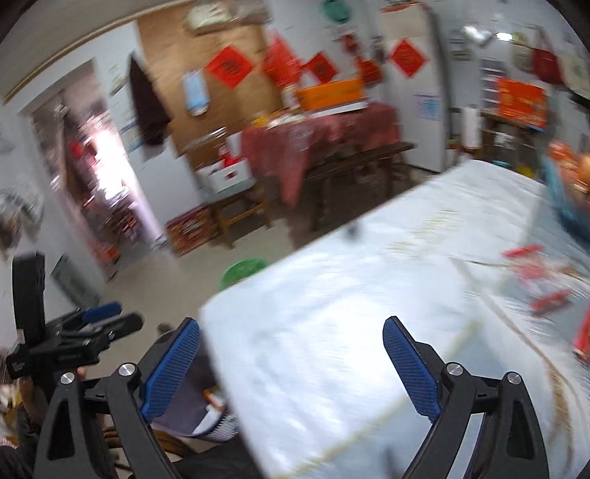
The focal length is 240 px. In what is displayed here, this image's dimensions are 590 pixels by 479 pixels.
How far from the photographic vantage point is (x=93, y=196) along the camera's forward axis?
2262 mm

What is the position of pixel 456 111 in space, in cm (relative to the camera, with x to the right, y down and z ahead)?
(152.2, -124.4, 165.8)

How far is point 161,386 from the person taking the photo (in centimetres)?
6.3

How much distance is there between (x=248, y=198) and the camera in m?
2.097

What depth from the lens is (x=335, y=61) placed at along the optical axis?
2.098 metres

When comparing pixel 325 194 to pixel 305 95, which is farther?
pixel 325 194

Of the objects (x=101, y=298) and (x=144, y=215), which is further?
(x=144, y=215)

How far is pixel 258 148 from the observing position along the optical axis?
161.6cm

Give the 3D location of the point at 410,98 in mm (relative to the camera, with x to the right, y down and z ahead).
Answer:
(1138, -1419, 1888)

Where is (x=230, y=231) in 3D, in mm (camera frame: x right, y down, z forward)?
(-571, -74, 2066)

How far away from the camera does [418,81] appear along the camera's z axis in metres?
1.686

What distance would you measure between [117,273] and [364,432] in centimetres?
271.0

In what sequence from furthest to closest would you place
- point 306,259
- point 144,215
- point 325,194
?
point 144,215 > point 325,194 > point 306,259

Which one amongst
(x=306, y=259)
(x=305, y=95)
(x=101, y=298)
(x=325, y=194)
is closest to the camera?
(x=306, y=259)

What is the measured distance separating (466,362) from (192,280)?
5.561ft

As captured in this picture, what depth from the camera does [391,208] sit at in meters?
0.400

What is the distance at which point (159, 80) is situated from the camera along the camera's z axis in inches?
54.94

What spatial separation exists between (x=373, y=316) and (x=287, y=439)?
0.149m

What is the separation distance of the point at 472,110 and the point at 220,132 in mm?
2093

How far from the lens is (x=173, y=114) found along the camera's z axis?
1593 mm

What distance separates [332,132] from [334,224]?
70.0 centimetres

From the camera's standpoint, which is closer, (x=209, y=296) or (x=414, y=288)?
(x=414, y=288)

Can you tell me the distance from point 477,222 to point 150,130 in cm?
198.0
